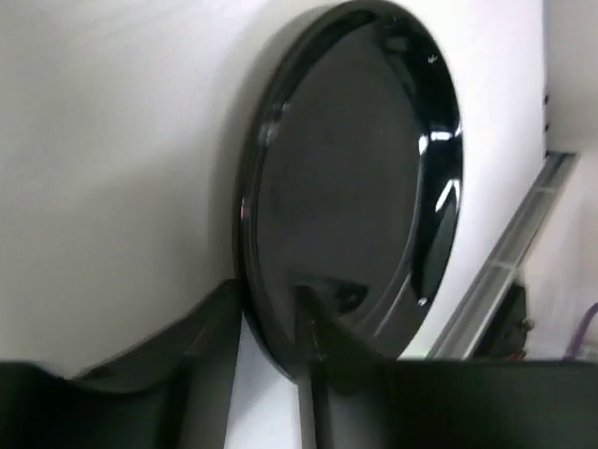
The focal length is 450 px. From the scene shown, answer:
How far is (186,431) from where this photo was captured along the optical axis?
0.073 meters

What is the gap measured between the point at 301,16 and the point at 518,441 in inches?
6.07

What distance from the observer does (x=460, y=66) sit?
0.257m

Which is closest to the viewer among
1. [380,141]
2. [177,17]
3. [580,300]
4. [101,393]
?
[101,393]

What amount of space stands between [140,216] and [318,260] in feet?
0.236

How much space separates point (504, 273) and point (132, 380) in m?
0.342

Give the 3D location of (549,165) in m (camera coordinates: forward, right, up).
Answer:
(0.453, 0.246, 0.057)

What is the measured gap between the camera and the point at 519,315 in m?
0.383

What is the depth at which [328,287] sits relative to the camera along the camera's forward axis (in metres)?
0.177

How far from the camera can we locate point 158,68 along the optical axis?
0.395 ft

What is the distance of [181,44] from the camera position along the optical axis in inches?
4.90

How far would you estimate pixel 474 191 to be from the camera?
300mm

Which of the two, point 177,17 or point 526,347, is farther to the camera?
point 526,347

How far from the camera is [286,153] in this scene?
0.149 meters

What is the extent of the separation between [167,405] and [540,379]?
0.154 feet

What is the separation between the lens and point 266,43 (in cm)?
14.8

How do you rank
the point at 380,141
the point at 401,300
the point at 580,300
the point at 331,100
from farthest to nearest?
the point at 580,300 > the point at 401,300 > the point at 380,141 > the point at 331,100

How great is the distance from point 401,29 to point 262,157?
86 millimetres

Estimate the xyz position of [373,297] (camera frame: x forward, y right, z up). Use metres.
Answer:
(0.205, 0.034, -0.033)

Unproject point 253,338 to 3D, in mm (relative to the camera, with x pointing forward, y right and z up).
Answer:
(161, -17, -41)

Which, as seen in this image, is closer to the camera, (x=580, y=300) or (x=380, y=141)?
(x=380, y=141)

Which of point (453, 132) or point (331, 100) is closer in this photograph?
point (331, 100)

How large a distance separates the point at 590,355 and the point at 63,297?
0.705 metres
